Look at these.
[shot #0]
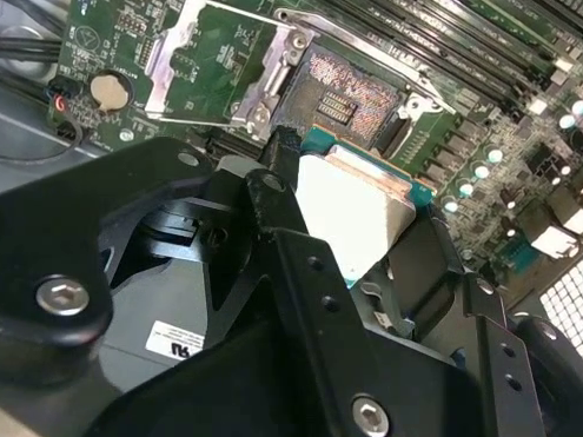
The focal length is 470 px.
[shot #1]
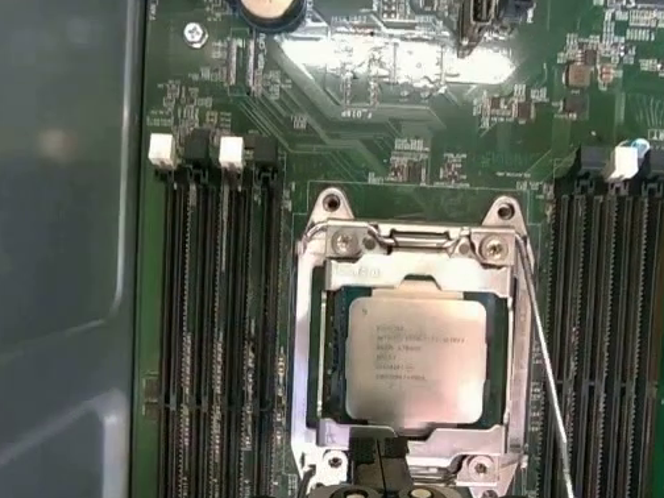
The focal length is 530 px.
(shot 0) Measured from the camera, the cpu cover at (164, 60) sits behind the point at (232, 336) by 12.7 centimetres.
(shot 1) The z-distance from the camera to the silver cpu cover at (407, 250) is 16.2 centimetres.
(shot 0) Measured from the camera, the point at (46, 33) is 26.4 centimetres away.
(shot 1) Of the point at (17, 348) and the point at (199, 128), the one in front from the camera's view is the point at (17, 348).
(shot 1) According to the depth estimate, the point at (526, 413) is 16.5 centimetres from the camera.
